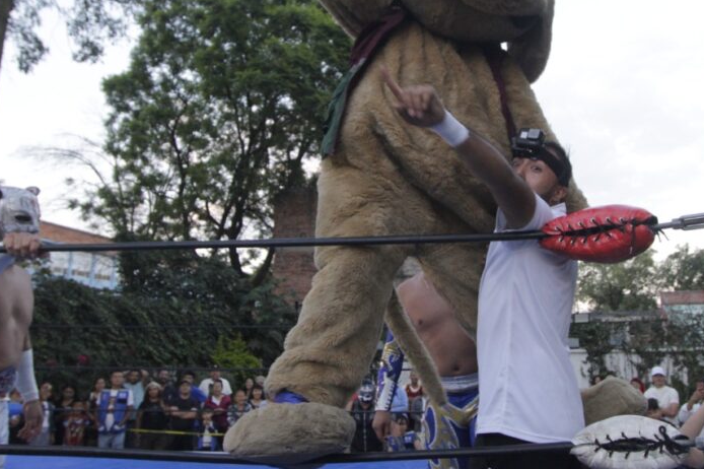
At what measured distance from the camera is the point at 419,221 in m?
2.12

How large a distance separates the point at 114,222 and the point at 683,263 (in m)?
46.4

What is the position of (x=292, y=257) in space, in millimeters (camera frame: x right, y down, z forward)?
(-1317, 489, 16741)

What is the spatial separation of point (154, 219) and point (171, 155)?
137 cm

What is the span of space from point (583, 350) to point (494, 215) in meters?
13.0

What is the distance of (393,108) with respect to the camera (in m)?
2.14

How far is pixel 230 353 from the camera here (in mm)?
9704

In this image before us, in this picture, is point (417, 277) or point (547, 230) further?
point (417, 277)

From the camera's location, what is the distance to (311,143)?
15227mm

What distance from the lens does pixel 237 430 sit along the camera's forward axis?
162cm

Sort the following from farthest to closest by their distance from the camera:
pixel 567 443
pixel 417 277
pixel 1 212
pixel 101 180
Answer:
pixel 101 180 → pixel 417 277 → pixel 1 212 → pixel 567 443

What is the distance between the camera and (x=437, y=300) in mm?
2893

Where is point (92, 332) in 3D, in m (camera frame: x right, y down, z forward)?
(-3.34, 1.25, 9.87)

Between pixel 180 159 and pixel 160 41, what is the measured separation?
97.0 inches

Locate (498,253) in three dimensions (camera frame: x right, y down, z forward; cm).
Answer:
(36, 4, 177)

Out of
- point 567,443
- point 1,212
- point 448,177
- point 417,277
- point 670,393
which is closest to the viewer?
point 567,443

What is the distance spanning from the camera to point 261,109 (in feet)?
48.6

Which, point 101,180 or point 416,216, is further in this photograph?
point 101,180

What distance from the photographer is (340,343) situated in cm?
188

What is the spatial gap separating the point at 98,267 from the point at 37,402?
17.6 metres

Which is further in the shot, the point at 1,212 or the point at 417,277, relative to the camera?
the point at 417,277

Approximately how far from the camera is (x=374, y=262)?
2010 millimetres

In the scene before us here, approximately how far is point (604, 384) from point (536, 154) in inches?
26.0
